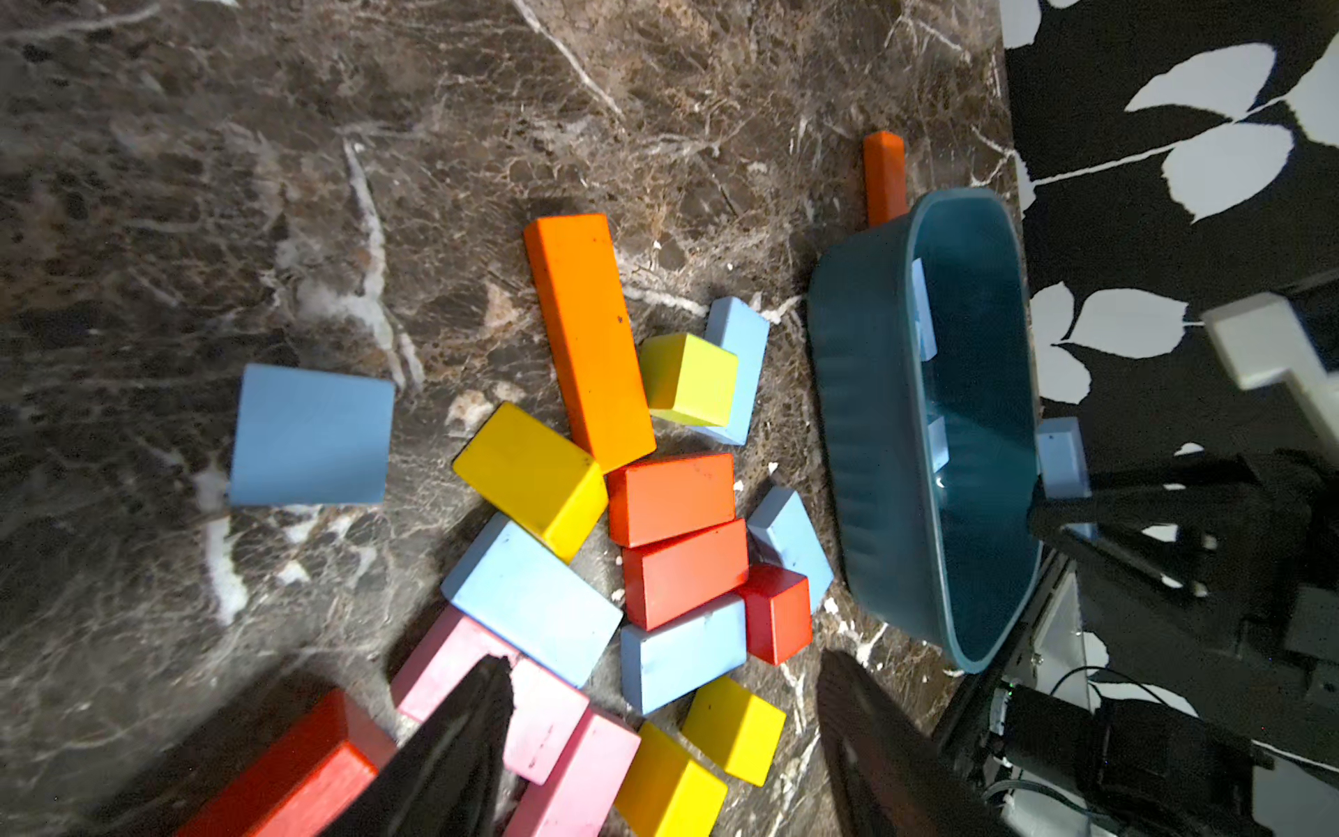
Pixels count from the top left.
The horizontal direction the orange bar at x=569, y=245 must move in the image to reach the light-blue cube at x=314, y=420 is left.
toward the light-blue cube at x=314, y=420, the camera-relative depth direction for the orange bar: closer
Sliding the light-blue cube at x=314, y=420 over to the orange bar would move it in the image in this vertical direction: up.
